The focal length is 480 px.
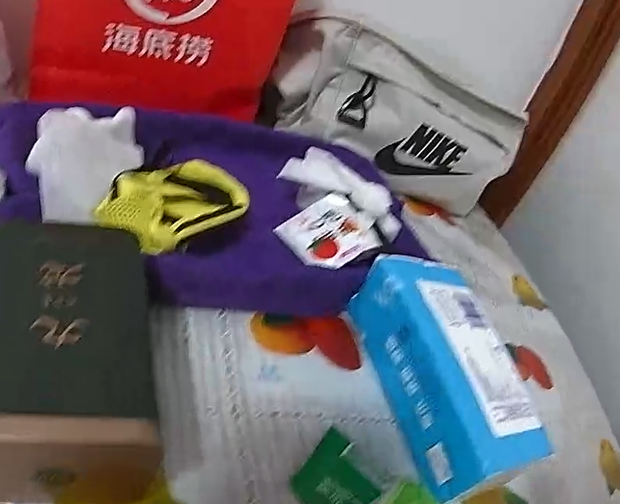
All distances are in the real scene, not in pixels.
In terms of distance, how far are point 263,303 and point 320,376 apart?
0.058m

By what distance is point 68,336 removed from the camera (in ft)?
0.533

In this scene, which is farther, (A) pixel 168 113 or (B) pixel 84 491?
(A) pixel 168 113

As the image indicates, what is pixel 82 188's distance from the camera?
268 mm

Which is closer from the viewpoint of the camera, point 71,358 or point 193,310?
point 71,358

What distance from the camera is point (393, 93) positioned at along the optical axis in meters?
0.505

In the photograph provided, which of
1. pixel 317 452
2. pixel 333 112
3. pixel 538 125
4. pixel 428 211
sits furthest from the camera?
pixel 538 125

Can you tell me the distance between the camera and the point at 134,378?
0.162 metres

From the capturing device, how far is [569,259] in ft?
2.341

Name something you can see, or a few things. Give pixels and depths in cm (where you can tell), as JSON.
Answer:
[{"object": "tissue box", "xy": [55, 344], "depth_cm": 15.6}, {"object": "cloth", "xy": [250, 259]}]

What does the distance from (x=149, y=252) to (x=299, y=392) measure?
4.74 inches

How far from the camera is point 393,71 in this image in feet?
1.629

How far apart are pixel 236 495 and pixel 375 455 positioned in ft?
0.317

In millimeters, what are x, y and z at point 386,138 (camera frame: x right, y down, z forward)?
(89, -128, 523)

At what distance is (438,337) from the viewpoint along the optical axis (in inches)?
11.17

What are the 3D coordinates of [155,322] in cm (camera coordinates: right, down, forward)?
(-9.0, 4.0, 26.6)

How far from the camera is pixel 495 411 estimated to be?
10.24 inches

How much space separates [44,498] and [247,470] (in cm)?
10.3
